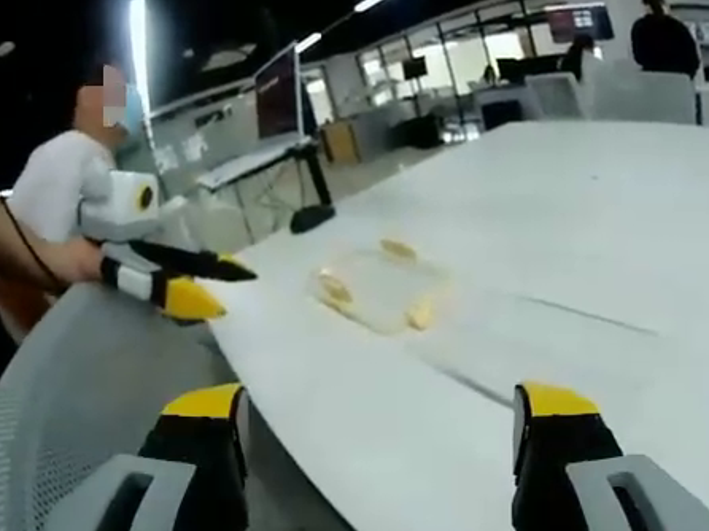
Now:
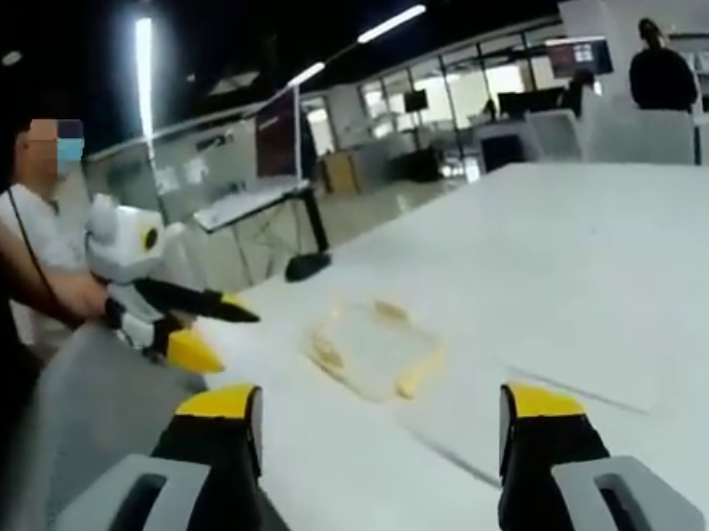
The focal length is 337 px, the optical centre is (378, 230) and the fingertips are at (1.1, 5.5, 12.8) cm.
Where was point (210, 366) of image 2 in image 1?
[213, 310]
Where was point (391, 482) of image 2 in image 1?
[405, 410]
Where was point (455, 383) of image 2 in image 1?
[466, 313]
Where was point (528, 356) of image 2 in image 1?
[537, 288]
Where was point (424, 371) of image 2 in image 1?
[435, 304]
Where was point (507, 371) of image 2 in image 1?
[517, 301]
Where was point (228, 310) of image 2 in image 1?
[227, 269]
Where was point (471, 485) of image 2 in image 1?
[486, 408]
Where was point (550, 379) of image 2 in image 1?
[560, 307]
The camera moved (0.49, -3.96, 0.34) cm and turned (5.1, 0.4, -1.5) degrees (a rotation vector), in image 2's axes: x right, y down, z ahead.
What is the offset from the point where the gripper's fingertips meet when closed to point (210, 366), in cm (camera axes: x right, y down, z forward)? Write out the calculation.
Match in image 1: (213, 310)
Lens distortion: too large to triangulate
Depth by eye ≈ 22.7 cm
Right of the camera ≈ -13.2 cm
Down from the camera ≈ 10.8 cm
Offset = (right, down, depth) − fingertips = (-13.2, 10.8, 22.7) − (1.1, 5.5, 12.8) = (-14.3, 5.3, 9.9) cm
Between the fingers? no
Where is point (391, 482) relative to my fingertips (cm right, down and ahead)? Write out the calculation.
Match in image 1: (405, 410)
Lens distortion: too large to triangulate
Depth by eye ≈ 20.1 cm
Right of the camera ≈ 1.0 cm
Down from the camera ≈ 19.0 cm
Offset = (right, down, depth) − fingertips = (1.0, 19.0, 20.1) − (1.1, 5.5, 12.8) = (-0.1, 13.5, 7.3) cm
Between the fingers? no
